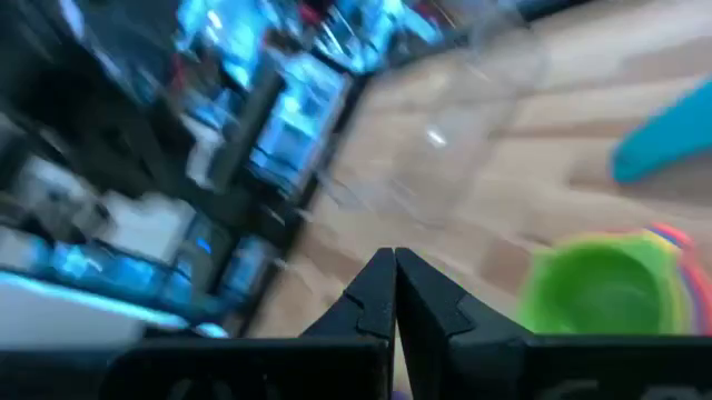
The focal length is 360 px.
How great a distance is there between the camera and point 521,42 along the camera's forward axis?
15.39 inches

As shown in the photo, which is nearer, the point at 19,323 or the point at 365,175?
the point at 365,175

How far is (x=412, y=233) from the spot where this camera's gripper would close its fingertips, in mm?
307

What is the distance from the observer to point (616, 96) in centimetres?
27.2

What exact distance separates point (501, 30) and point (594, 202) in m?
0.268

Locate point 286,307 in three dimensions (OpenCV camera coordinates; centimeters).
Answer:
(-13.1, 18.2, 61.7)

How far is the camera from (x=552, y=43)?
0.352m

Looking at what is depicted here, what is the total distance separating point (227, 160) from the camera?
1.041m

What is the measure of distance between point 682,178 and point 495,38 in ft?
0.945

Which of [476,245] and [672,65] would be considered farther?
[476,245]

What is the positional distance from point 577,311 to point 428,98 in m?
0.362

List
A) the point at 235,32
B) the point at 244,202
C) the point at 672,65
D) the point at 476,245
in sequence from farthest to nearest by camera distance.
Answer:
the point at 235,32 → the point at 244,202 → the point at 476,245 → the point at 672,65

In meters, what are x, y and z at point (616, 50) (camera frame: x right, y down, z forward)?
(0.205, -0.122, 0.288)

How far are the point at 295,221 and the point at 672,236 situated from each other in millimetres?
619

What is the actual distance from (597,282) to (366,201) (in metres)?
0.351

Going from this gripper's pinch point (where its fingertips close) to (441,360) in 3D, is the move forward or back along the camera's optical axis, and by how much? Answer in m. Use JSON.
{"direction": "back", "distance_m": 0.047}

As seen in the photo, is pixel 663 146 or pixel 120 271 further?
pixel 120 271

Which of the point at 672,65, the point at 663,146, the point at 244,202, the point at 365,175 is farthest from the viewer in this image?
the point at 244,202

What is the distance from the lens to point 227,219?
66.3cm

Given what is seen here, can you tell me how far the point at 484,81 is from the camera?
42.0cm

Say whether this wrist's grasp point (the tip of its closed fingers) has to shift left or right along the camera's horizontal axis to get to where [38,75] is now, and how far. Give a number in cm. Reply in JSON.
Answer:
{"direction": "left", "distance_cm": 22.0}

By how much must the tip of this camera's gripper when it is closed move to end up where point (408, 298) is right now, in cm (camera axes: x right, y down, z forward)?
(0.0, 0.4, -2.7)

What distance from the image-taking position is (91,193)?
0.858 ft

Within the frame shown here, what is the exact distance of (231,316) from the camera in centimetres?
75.1

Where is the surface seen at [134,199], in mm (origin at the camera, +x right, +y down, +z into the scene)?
(-169, -1, 264)

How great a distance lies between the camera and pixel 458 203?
0.369 m

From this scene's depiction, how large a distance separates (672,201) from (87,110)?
0.382 metres
